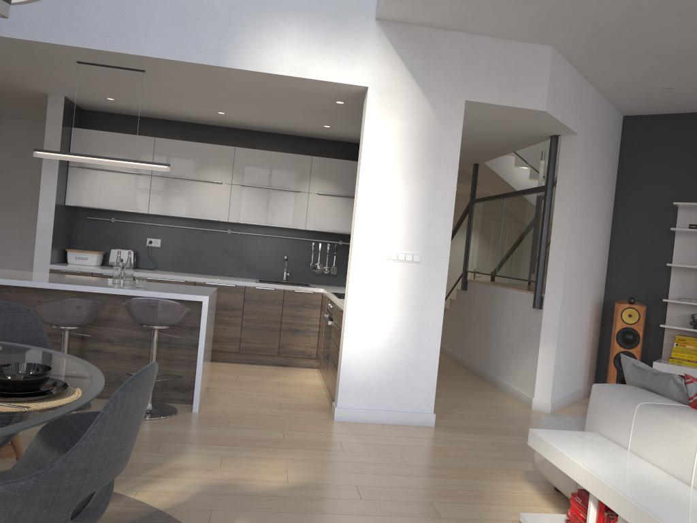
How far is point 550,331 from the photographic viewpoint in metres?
5.44

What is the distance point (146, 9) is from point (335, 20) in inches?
52.9

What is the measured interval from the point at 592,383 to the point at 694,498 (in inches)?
177

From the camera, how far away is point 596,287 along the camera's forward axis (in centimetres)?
627

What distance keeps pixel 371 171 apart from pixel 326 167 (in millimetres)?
2101

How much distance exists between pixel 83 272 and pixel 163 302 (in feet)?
7.59

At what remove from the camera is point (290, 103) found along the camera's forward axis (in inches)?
206

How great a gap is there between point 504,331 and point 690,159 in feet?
8.35

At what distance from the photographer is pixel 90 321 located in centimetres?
418

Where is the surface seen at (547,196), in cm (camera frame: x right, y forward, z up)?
(181, 550, 59)

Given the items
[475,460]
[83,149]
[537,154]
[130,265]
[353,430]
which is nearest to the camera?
[475,460]

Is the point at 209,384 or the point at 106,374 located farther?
the point at 209,384

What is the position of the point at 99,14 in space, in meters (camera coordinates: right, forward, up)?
(-1.73, 4.20, 1.72)

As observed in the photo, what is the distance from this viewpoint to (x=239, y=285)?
617 centimetres

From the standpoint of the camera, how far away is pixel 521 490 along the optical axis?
3.48m

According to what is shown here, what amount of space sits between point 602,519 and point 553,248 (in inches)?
131

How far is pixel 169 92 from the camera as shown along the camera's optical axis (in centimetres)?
531

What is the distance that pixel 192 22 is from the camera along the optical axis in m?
4.29

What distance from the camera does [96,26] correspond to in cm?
420

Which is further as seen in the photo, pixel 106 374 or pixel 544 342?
pixel 544 342

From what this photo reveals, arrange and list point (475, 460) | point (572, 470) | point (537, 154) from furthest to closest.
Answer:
point (537, 154) → point (475, 460) → point (572, 470)

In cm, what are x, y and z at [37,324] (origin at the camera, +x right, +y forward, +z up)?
(-141, 274, -29)

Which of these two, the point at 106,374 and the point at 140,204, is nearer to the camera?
the point at 106,374
